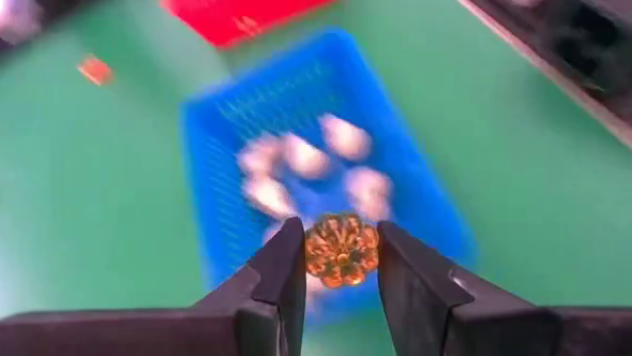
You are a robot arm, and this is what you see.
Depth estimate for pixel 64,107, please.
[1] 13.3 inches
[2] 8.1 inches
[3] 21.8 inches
[1]
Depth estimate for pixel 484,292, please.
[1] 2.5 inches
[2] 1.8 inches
[1]
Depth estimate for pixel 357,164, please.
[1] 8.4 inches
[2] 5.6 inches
[1]
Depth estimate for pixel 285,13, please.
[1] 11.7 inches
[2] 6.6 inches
[1]
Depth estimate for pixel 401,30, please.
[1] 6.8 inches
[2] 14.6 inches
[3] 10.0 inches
[3]
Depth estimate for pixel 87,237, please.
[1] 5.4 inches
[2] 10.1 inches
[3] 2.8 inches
[2]
